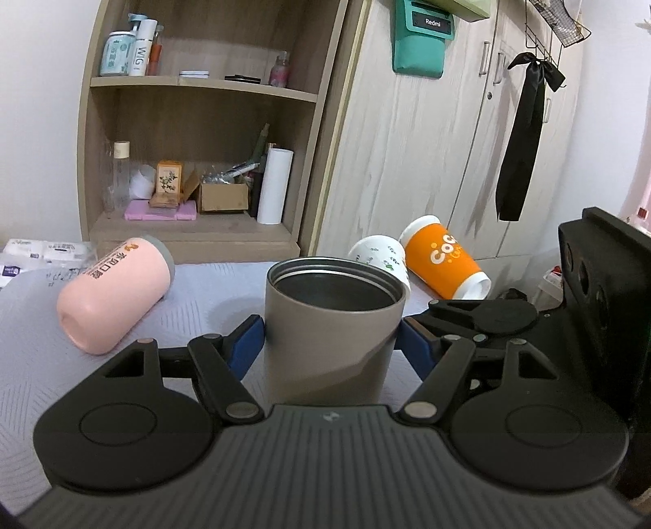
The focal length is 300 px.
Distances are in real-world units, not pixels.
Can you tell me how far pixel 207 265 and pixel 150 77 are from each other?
0.391 metres

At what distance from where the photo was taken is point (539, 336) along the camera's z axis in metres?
0.130

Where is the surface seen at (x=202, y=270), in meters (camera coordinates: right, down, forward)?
(-0.145, 0.022, 0.326)

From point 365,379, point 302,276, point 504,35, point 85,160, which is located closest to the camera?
point 365,379

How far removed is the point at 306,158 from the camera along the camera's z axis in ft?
2.057

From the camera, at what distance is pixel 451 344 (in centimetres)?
9.4

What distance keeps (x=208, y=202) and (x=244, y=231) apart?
0.391 feet

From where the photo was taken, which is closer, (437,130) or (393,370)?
(393,370)

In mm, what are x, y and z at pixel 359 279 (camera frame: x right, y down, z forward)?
(18, 16, 171)

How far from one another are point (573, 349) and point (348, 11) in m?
0.681

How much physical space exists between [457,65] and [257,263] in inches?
25.14

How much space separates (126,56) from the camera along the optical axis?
38.1 cm

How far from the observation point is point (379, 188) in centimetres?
65.3

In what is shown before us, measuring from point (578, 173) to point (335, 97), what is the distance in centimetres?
119.8

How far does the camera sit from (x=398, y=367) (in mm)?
255

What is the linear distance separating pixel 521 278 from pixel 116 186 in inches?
64.73

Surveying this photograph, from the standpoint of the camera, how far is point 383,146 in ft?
1.989

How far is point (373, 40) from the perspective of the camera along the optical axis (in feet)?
1.587

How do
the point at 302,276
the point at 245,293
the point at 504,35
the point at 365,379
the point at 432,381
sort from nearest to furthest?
the point at 432,381, the point at 365,379, the point at 302,276, the point at 245,293, the point at 504,35

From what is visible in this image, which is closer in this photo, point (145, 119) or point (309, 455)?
point (309, 455)

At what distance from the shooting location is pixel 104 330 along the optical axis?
170mm

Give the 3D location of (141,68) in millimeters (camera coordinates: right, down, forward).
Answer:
(-367, -358, 430)

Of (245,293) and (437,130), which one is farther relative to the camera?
(437,130)
